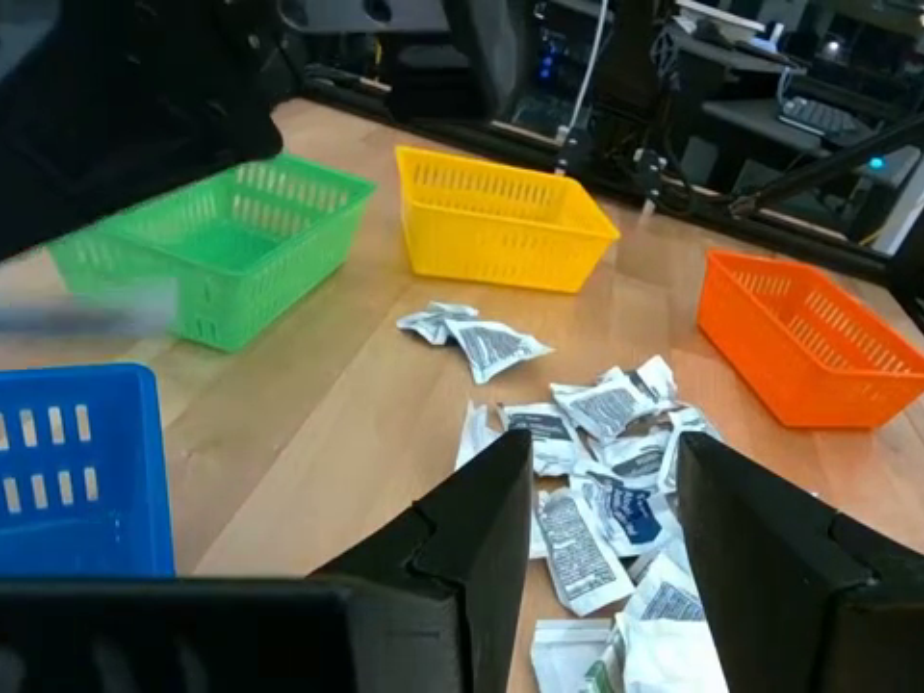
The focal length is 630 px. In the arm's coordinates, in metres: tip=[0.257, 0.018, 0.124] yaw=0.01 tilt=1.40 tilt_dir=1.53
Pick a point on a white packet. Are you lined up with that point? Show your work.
White packet: pixel (593, 584)
Going straight down, the gripper lands: below the picture
Error right in the picture ≈ 0.047 m
Error up in the picture ≈ 0.080 m
Picture right, in the arm's axes = (cos(yaw), sin(yaw)) = (cos(0.01), sin(0.01)) = (1.000, 0.010)
Picture up, in the arm's axes = (-sin(yaw), cos(yaw)) = (-0.010, 1.000)
Move = error right × picture right + error up × picture up = 0.047 × (1.000, 0.010) + 0.080 × (-0.010, 1.000) = (0.046, 0.080) m
Goal = tip + move = (0.257, 0.018) + (0.046, 0.080) = (0.303, 0.098) m
Distance to move = √(0.046² + 0.080²) = 0.092 m
Lined up (within 0.02 m)? 0.092 ≥ 0.02, so no
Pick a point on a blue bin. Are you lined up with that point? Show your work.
Blue bin: pixel (41, 439)
Going straight down, the gripper lands: below the picture
Error right in the picture ≈ -0.148 m
Error up in the picture ≈ 0.070 m
Picture right, in the arm's axes = (cos(yaw), sin(yaw)) = (cos(0.01), sin(0.01)) = (1.000, 0.010)
Picture up, in the arm's axes = (-sin(yaw), cos(yaw)) = (-0.010, 1.000)
Move = error right × picture right + error up × picture up = -0.148 × (1.000, 0.010) + 0.070 × (-0.010, 1.000) = (-0.149, 0.069) m
Goal = tip + move = (0.257, 0.018) + (-0.149, 0.069) = (0.108, 0.087) m
Distance to move = √((-0.149)² + 0.069²) = 0.164 m
Lined up (within 0.02 m)? 0.164 ≥ 0.02, so no
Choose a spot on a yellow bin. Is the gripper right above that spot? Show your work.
Yellow bin: pixel (507, 224)
Going straight down, the gripper lands: below the picture
Error right in the picture ≈ -0.014 m
Error up in the picture ≈ 0.311 m
Picture right, in the arm's axes = (cos(yaw), sin(yaw)) = (cos(0.01), sin(0.01)) = (1.000, 0.010)
Picture up, in the arm's axes = (-sin(yaw), cos(yaw)) = (-0.010, 1.000)
Move = error right × picture right + error up × picture up = -0.014 × (1.000, 0.010) + 0.311 × (-0.010, 1.000) = (-0.017, 0.311) m
Goal = tip + move = (0.257, 0.018) + (-0.017, 0.311) = (0.240, 0.329) m
Distance to move = √((-0.017)² + 0.311²) = 0.311 m
Lined up (within 0.02 m)? 0.311 ≥ 0.02, so no
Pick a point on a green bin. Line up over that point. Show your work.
Green bin: pixel (247, 233)
Going straight down, the gripper lands: below the picture
Error right in the picture ≈ -0.179 m
Error up in the picture ≈ 0.311 m
Picture right, in the arm's axes = (cos(yaw), sin(yaw)) = (cos(0.01), sin(0.01)) = (1.000, 0.010)
Picture up, in the arm's axes = (-sin(yaw), cos(yaw)) = (-0.010, 1.000)
Move = error right × picture right + error up × picture up = -0.179 × (1.000, 0.010) + 0.311 × (-0.010, 1.000) = (-0.182, 0.309) m
Goal = tip + move = (0.257, 0.018) + (-0.182, 0.309) = (0.075, 0.327) m
Distance to move = √((-0.182)² + 0.309²) = 0.359 m
Lined up before moving (within 0.02 m)? 0.359 ≥ 0.02, so no
